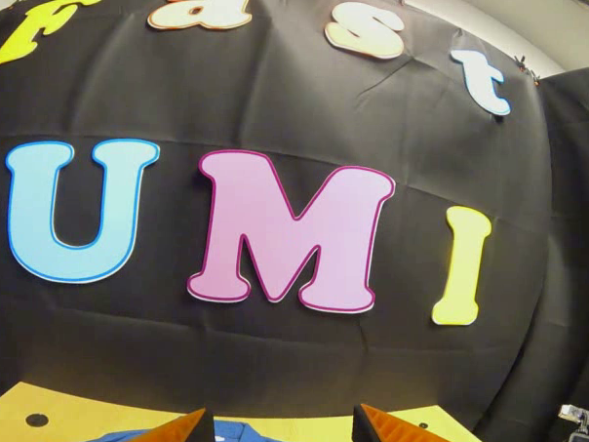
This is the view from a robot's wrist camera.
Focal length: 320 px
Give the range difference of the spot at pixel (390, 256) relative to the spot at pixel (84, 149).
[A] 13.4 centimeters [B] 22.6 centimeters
A
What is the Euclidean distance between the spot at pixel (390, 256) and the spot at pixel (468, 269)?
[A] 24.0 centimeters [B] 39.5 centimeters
A
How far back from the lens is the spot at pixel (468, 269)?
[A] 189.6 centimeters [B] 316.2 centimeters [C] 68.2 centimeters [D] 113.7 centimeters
C
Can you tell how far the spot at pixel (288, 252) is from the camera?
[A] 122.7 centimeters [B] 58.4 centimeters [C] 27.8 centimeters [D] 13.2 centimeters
B
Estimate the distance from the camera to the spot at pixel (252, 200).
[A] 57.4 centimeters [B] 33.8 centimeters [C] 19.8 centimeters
A
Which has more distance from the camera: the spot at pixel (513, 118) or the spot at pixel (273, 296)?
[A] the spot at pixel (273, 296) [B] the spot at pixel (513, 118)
B
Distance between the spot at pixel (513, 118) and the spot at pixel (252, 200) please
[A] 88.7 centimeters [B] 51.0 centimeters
A
